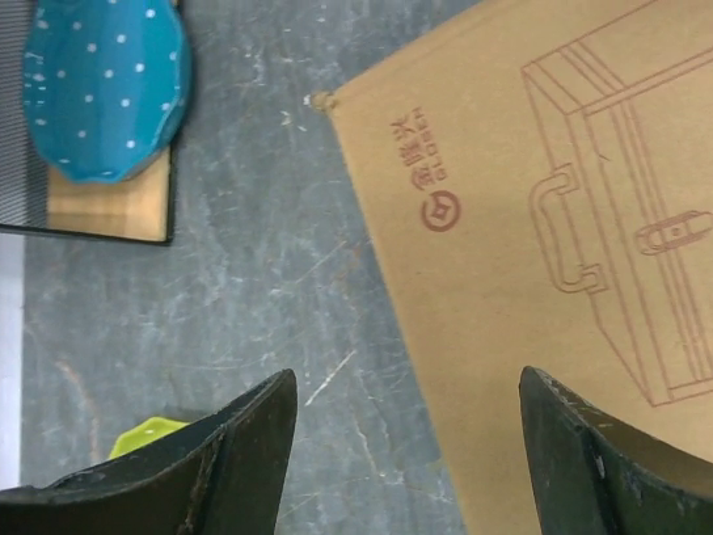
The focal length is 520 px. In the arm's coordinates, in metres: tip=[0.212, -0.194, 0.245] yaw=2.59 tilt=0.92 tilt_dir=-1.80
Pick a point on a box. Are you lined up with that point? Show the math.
Box: at (590, 177)
Going straight down, the gripper lands at: (457, 363)
Gap right in the picture ≈ 0.047 m
Gap up in the picture ≈ 0.064 m
Picture right, in the arm's axes = (cos(yaw), sin(yaw)) = (cos(2.59), sin(2.59)) = (-0.852, 0.524)
Picture up, in the arm's axes = (-sin(yaw), cos(yaw)) = (-0.524, -0.852)
Move = gap right × picture right + gap up × picture up = 0.047 × (-0.852, 0.524) + 0.064 × (-0.524, -0.852) = (-0.074, -0.030) m
Goal = tip + move = (0.212, -0.194) + (-0.074, -0.030) = (0.138, -0.224) m
Length of the move = √((-0.074)² + (-0.030)²) = 0.080 m
Lined up (within 0.02 m)? 0.080 ≥ 0.02, so no
